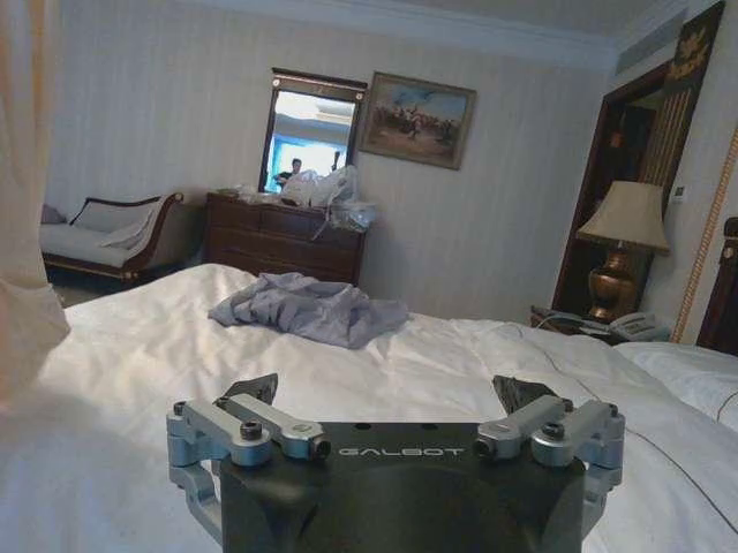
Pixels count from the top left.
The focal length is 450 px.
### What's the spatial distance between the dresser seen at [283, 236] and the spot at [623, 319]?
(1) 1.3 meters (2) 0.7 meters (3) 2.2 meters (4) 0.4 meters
3

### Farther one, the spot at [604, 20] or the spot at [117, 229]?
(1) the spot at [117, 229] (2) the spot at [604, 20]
1

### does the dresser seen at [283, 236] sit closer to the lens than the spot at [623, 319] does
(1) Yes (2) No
2

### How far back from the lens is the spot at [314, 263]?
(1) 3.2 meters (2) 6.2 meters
1

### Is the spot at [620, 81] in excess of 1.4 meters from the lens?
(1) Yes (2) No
1

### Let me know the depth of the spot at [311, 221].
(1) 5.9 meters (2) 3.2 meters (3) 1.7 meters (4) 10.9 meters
2

